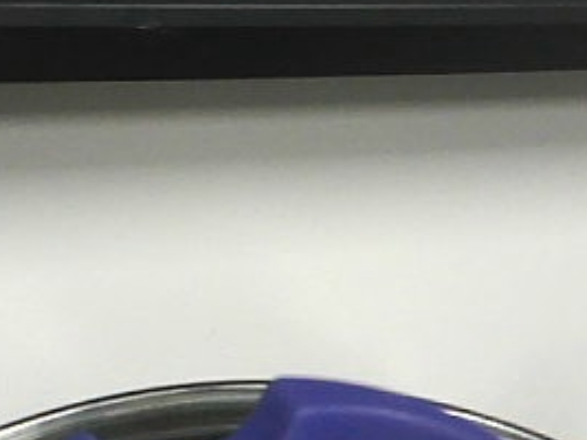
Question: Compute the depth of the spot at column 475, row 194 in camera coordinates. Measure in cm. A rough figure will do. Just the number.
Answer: 45

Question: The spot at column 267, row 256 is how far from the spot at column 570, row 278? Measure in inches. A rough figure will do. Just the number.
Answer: 6

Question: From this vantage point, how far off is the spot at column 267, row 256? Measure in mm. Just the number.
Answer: 427

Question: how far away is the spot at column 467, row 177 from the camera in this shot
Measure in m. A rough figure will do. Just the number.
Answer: 0.45

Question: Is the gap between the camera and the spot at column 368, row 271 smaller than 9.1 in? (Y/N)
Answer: N.

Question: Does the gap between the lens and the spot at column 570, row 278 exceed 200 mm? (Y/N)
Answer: Y.

